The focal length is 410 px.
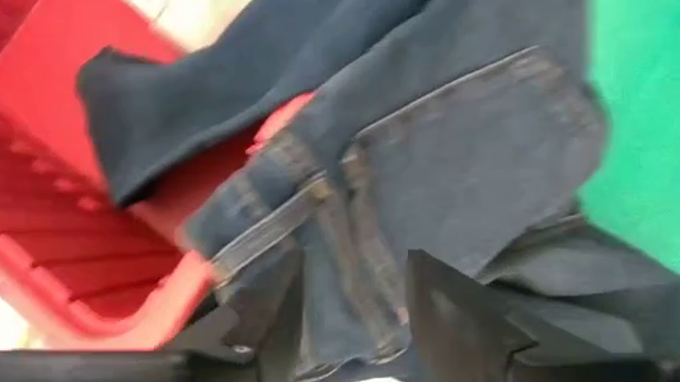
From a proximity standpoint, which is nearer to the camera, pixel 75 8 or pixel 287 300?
pixel 287 300

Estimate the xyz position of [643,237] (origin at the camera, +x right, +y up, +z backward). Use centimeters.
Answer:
(26.8, -4.2, -37.3)

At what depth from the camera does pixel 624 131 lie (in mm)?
385

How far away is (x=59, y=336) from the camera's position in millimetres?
222

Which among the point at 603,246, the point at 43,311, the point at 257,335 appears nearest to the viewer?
the point at 257,335

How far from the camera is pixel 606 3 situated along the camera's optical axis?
0.402 meters

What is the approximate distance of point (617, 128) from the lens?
15.21 inches

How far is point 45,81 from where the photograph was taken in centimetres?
42.5

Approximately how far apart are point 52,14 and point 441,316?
0.532 metres

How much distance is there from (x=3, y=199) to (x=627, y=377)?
37.3cm

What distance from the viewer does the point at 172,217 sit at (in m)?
0.394

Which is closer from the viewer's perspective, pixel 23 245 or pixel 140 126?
pixel 23 245

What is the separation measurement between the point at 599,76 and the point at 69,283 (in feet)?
1.527

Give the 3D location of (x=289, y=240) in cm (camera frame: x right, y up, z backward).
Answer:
(-2.4, -2.3, -18.8)

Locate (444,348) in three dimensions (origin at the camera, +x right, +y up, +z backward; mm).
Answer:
(20, -31, -81)

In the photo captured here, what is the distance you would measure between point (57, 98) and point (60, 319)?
0.294m

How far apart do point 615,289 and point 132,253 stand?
1.283ft

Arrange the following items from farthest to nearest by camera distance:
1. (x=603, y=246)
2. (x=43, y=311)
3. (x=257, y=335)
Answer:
(x=603, y=246) > (x=43, y=311) > (x=257, y=335)

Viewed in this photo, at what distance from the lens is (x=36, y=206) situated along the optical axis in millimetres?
309

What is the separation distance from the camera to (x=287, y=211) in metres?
0.184

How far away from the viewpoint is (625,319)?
338mm

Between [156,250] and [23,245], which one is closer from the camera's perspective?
[23,245]

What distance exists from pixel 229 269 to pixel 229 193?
0.034 meters
